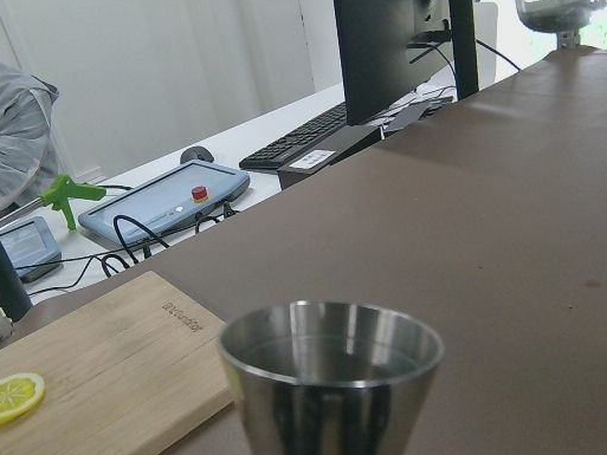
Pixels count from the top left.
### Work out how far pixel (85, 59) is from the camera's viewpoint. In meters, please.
About 2.415 m.

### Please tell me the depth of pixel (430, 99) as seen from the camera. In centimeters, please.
About 130.3 cm.

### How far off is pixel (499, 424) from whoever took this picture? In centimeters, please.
About 38.0 cm.

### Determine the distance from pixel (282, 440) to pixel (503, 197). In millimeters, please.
About 615 mm.

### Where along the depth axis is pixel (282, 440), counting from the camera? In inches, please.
About 4.0 in.

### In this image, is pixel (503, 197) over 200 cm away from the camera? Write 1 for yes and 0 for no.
0

